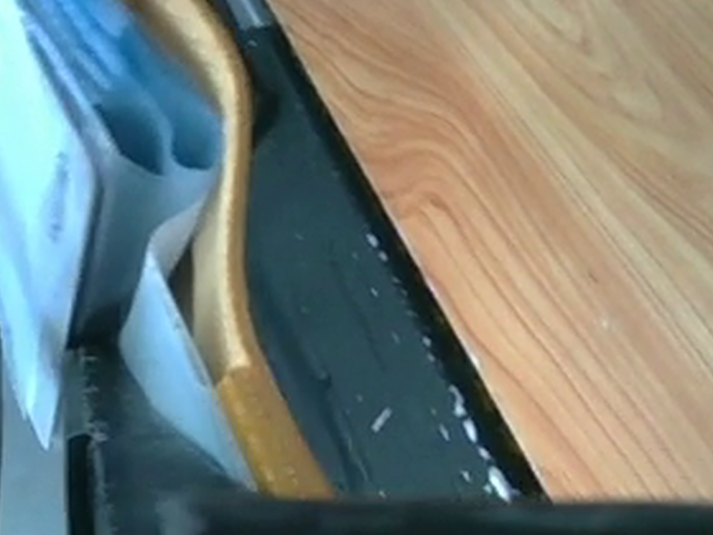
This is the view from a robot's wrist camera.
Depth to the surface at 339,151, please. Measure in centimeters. ~39.7 cm.
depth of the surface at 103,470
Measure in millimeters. ~90 mm.
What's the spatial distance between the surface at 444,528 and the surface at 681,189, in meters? ~0.259 m.
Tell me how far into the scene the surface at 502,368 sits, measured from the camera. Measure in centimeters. ~31.4 cm.
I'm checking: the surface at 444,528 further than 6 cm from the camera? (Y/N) N.
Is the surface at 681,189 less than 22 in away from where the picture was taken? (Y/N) Y.
